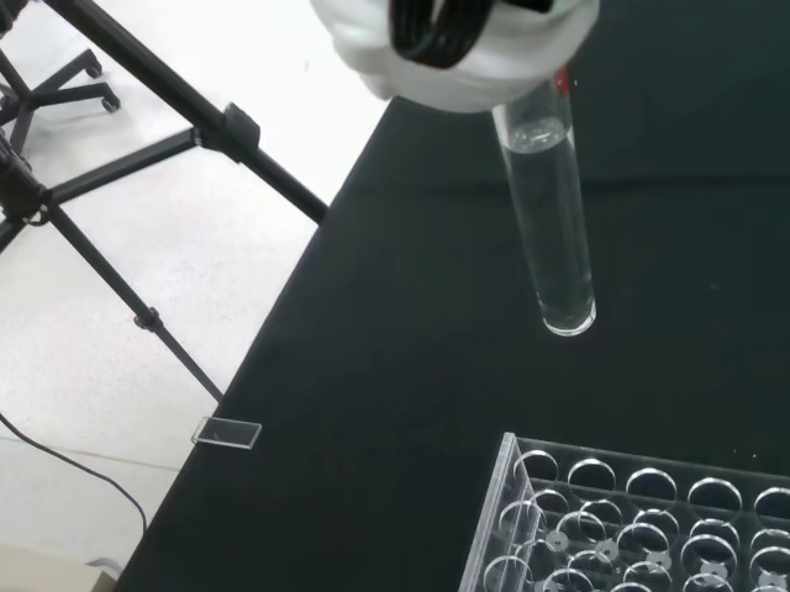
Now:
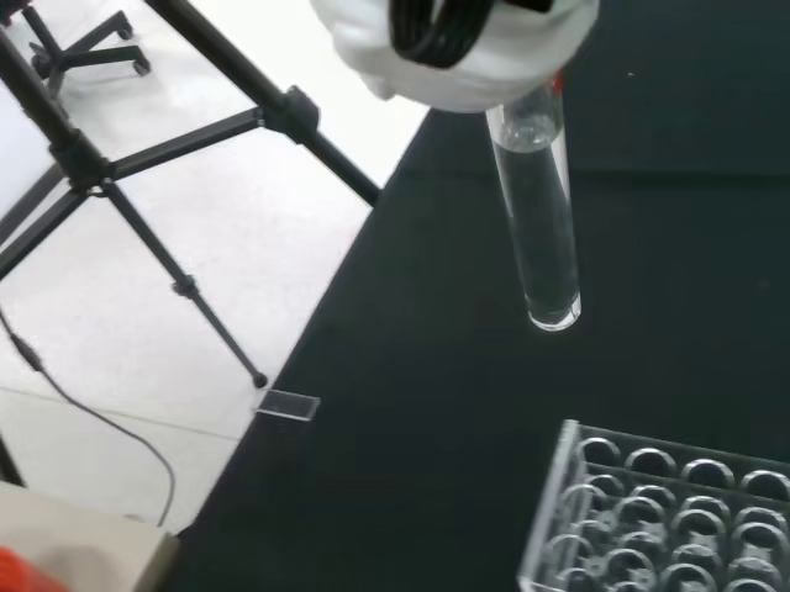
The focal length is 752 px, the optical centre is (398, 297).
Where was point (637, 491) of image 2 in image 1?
[584, 506]
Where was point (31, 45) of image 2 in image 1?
[0, 86]
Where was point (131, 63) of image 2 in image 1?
[100, 100]
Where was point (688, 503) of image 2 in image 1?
[636, 518]
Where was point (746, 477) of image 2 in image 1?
[693, 487]
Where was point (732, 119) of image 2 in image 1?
[678, 124]
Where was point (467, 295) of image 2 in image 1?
[414, 311]
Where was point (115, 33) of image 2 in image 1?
[83, 72]
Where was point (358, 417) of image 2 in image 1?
[300, 442]
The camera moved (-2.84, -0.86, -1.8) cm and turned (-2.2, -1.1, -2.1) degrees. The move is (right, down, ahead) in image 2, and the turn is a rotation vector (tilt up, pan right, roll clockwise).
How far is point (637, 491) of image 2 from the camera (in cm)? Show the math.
Match in image 1: (584, 506)
Lens distortion: small
Corrected for the turn = (584, 506) rotated by (2.2, 1.1, 2.1) degrees = (590, 483)
Shift in x = 590 - 637 = -47 px
Pixels from centre = 590 - 398 = 192 px
Depth = (focal length × move right - pixels from centre × move ahead) / shift = (752 × (-2.84) - 192 × (-1.8)) / (-47) = (-2135.68 - (-345.6)) / (-47) = -1790.08 / (-47) = 38.1 cm
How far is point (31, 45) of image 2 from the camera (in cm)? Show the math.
Match in image 1: (0, 86)
Lens distortion: small
Corrected for the turn = (0, 86) rotated by (2.2, 1.1, 2.1) degrees = (22, 42)
Shift in x = 22 - 31 = -9 px, too small to triangulate
Depth ≈ 278.9 cm
